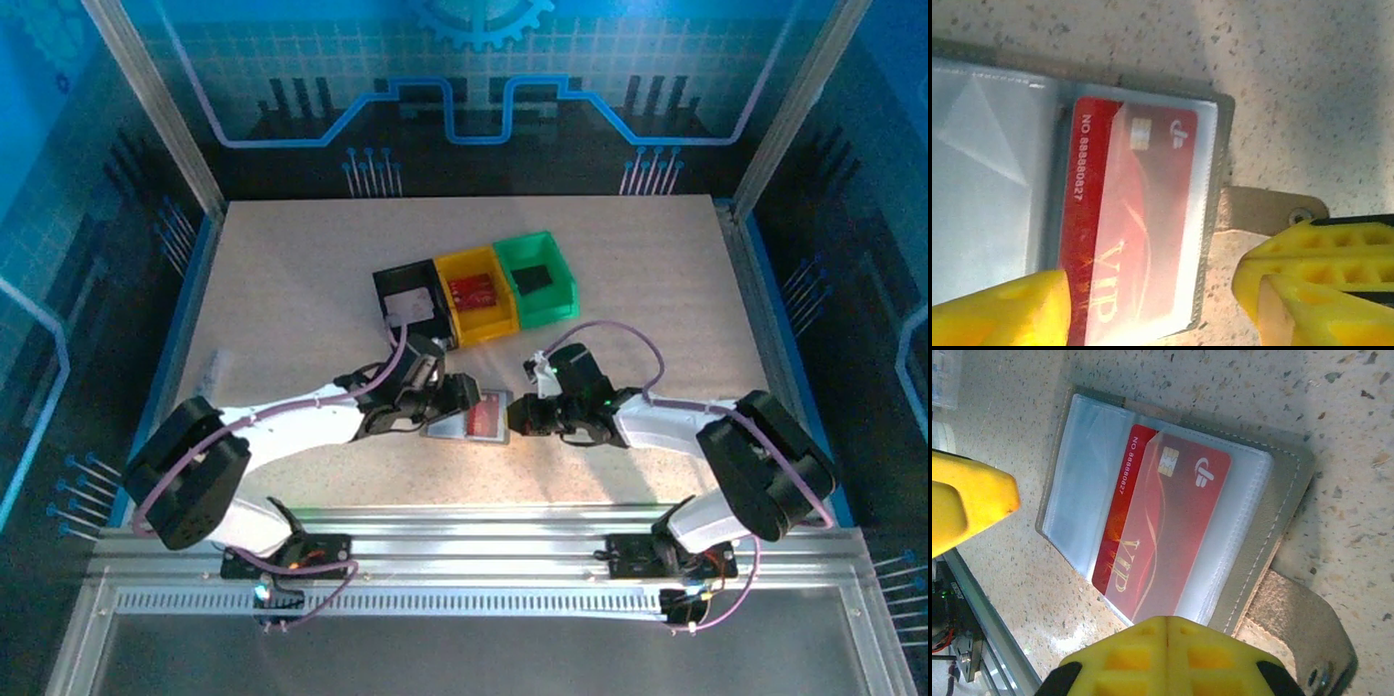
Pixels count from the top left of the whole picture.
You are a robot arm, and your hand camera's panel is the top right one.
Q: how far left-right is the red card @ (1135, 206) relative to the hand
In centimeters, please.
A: 1.0 centimeters to the left.
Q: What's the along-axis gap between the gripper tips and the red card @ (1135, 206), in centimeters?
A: Approx. 5.9 centimeters.
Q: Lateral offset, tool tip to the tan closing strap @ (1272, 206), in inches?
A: 1.9 inches to the right.
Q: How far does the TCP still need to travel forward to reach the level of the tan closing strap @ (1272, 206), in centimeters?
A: Approx. 9.1 centimeters.
